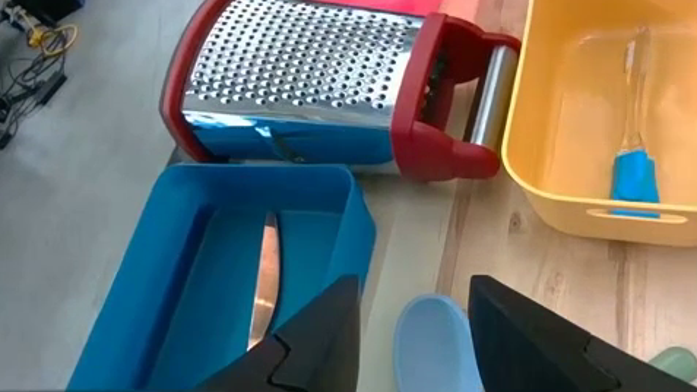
**Question:** For this image, determine the depth of the grey spoon seen at (434,375).
**Answer:** From where the picture was taken, the grey spoon seen at (434,375) is about 11.5 inches away.

**Question:** Compare the surface at (243,367) with the surface at (553,127): which one is closer to the camera?
**Answer:** Of the surface at (243,367) and the surface at (553,127), the one in front from the camera's view is the surface at (243,367).

**Question:** How far apart, point to point, are the surface at (553,127) and the surface at (317,24)?
**Answer:** The actual distance between the surface at (553,127) and the surface at (317,24) is close to 7.6 inches.

**Question:** What distance separates the surface at (339,284) from the camera?
**Answer:** In camera coordinates, the surface at (339,284) has a depth of 3.9 inches.

**Question:** I'm trying to figure out how much farther back the surface at (88,68) is than the surface at (387,337). Any idea?
**Answer:** The extra depth of the surface at (88,68) over the surface at (387,337) is 82.9 inches.

**Question:** Is it the surface at (317,24) or the surface at (284,359) that's closer to the camera?
**Answer:** Checking the surface at (317,24) against the surface at (284,359), the one with less depth is the surface at (284,359).

**Question:** What's the as-the-crow-flies distance from the grey spoon seen at (434,375) to the surface at (387,337)?
**Answer:** Between the grey spoon seen at (434,375) and the surface at (387,337), the distance is 1.9 inches.

**Question:** How far do you reckon the surface at (88,68) is from the surface at (339,284)?
**Answer:** The segment joining the surface at (88,68) and the surface at (339,284) has a length of 108.3 inches.

